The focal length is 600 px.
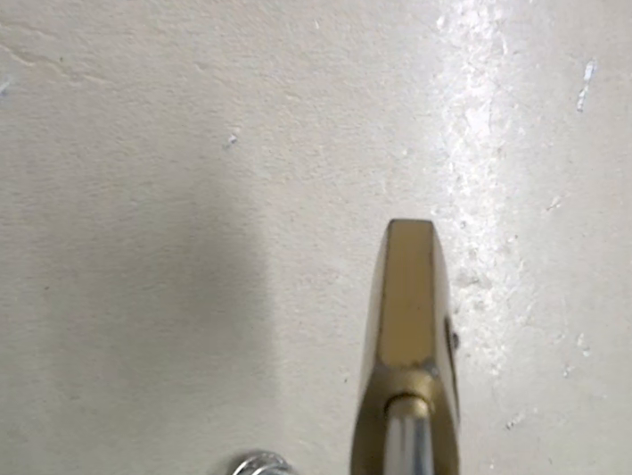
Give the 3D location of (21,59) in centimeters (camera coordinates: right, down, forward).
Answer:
(-6.9, -4.1, 15.4)

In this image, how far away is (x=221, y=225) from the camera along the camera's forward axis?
0.171m

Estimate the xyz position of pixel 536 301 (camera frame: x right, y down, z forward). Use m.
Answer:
(0.075, 0.020, 0.197)

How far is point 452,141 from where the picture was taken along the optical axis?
180mm

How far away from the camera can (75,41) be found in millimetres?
156

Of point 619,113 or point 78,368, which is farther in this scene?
point 619,113

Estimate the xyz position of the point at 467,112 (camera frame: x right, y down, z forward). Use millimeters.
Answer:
(48, -37, 180)

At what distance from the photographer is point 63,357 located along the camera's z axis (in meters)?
0.169

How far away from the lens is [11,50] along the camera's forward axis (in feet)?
0.504

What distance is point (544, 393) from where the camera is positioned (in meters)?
0.204

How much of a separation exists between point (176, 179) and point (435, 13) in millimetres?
86

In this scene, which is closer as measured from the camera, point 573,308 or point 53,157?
point 53,157

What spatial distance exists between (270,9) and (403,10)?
0.038 meters

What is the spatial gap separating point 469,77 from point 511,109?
18 millimetres

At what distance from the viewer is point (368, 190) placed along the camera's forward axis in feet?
0.582

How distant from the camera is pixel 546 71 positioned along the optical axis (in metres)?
0.183

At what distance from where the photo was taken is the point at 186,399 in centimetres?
17.8

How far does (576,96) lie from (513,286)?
0.206 ft

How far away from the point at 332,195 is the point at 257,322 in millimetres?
40

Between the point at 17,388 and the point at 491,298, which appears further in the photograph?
the point at 491,298

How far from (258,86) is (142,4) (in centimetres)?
3.4
